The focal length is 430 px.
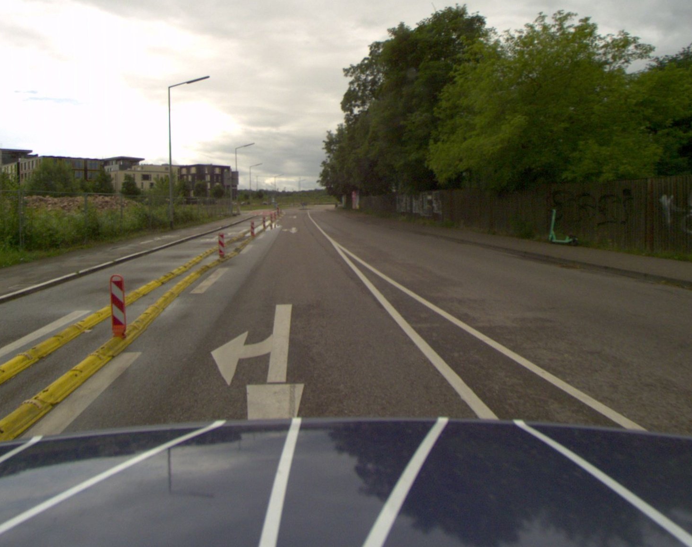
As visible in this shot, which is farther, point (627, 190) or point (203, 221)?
point (203, 221)

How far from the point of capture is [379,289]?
8442 mm

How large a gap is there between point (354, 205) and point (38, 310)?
5636cm

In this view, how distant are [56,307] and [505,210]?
17020 millimetres

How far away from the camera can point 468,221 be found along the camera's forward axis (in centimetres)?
2237

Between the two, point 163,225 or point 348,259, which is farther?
point 163,225

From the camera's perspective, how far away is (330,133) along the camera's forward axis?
2466 inches

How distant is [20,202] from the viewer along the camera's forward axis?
1137cm

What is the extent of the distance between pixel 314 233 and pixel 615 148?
13.2 m

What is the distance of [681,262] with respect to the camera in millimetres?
11342

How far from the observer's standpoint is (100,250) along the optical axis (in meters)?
14.4

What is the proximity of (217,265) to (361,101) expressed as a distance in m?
27.0

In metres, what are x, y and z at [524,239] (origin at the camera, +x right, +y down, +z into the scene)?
(6.51, -1.36, 16.92)

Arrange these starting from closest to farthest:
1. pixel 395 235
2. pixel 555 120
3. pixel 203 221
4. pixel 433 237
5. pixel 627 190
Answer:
pixel 627 190 → pixel 555 120 → pixel 433 237 → pixel 395 235 → pixel 203 221

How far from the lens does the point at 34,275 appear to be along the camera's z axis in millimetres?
9647

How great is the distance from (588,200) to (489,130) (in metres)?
3.85

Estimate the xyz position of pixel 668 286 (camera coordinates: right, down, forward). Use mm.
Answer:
(6129, 156, 9258)

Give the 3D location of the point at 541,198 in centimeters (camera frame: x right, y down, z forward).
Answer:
(711, -286, 1665)

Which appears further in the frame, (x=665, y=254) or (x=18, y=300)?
(x=665, y=254)

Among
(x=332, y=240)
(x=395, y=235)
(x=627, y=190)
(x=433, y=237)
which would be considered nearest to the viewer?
(x=627, y=190)

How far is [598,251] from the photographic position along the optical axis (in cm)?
1379

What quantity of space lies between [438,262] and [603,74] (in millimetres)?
9416

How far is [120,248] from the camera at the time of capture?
50.7 ft
